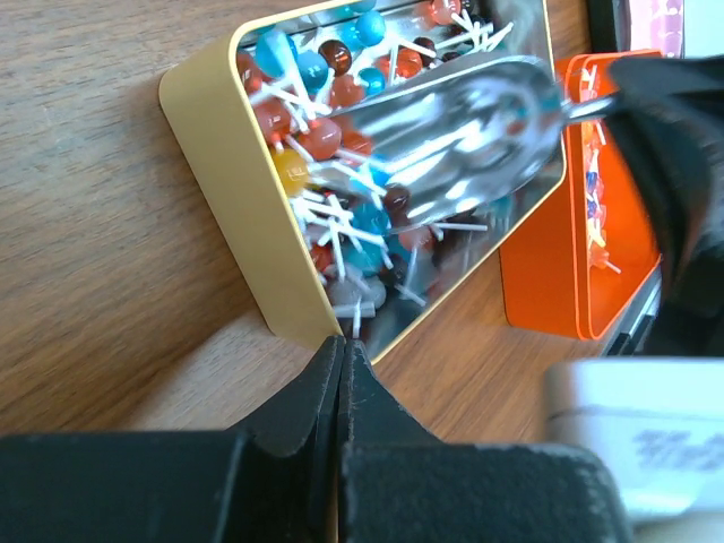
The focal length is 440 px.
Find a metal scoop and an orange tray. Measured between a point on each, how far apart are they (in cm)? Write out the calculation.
Metal scoop: at (468, 130), depth ≈ 16.3 cm
Orange tray: at (559, 294), depth ≈ 30.6 cm
Difference across the image ≈ 11.7 cm
Depth difference = 30.6 − 16.3 = 14.3 cm
Total distance = √(difference across the image² + depth difference²) = √(11.7² + 14.3²) = 18.5 cm
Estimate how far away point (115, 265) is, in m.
0.142
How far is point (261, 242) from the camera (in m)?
0.149
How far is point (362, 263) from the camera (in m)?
0.177
